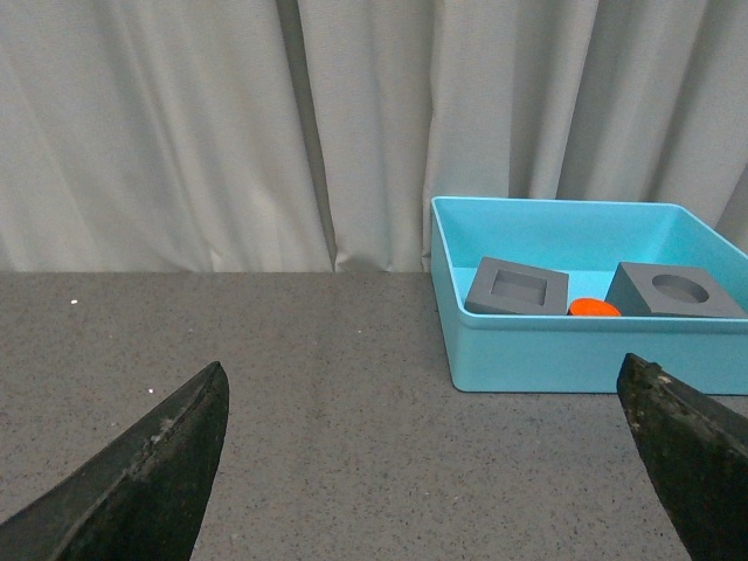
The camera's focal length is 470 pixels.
Query: I need the approach-axis distance from the fingertips to the box near <479, 345>. A rough figure will do.
Result: approximately 250 millimeters
Query: For alignment with the box near <479, 345>, is a left correction of the hand required? Yes or no?
Result: no
